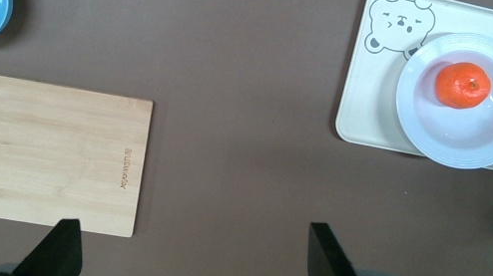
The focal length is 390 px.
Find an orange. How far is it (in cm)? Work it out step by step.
Position in the image: (461, 85)
Edges: (463, 62), (463, 109)
Span in the image = 109 − 62 = 47 px
Physical span ≈ 7.5 cm
Depth = focal length × physical span / span in the image = 390 × 7.5 / 47 = 62.2 cm
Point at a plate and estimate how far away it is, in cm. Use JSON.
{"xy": [470, 143], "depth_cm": 67.4}
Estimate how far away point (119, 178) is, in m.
0.641
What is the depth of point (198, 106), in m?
0.643
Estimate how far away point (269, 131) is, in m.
0.656
